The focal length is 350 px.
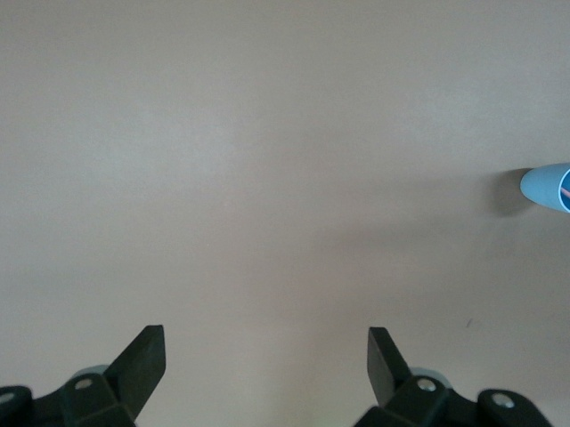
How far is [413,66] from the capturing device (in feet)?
1.835

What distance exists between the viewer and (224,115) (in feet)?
1.888

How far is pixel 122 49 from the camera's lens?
56.0 centimetres

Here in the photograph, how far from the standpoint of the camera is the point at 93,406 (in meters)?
0.094

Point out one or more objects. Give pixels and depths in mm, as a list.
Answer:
- cup [545,187]: 515 mm

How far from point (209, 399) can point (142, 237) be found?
0.339 m

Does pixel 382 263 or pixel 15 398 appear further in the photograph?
pixel 382 263

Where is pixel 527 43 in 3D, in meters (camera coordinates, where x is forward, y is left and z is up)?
(0.552, -0.387, 0.281)

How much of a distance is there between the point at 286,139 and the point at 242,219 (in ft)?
0.514

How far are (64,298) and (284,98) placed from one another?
538 mm

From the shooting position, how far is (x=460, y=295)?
2.043 ft

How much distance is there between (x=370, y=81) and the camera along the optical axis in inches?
22.21

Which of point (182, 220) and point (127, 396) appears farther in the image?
point (182, 220)

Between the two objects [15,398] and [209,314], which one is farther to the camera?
[209,314]

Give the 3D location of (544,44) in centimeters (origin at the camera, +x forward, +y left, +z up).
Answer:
(55.2, -41.4, 27.8)

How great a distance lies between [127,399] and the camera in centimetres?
11.9

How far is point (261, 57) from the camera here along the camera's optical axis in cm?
56.0

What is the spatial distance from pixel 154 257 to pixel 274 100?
345 mm
